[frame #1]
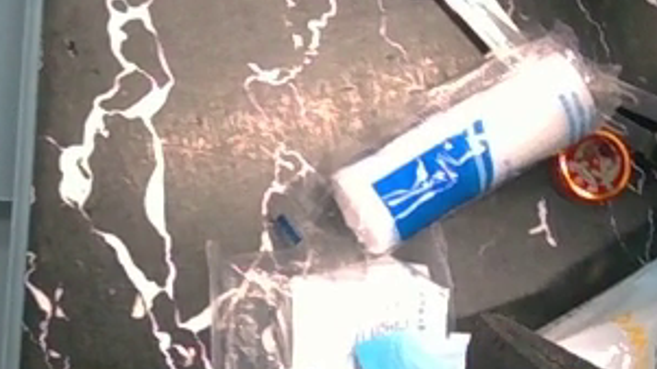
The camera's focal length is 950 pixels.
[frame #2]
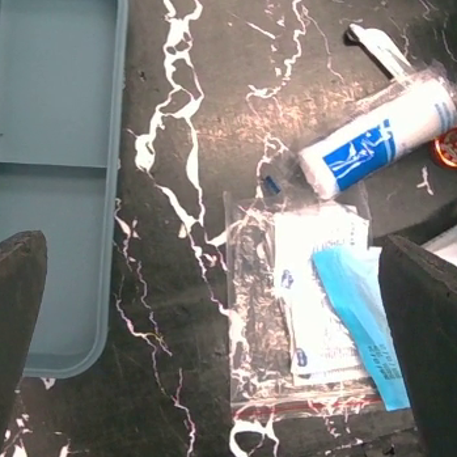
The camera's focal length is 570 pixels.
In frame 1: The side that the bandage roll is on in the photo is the right.
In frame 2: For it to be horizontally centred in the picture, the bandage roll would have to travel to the left.
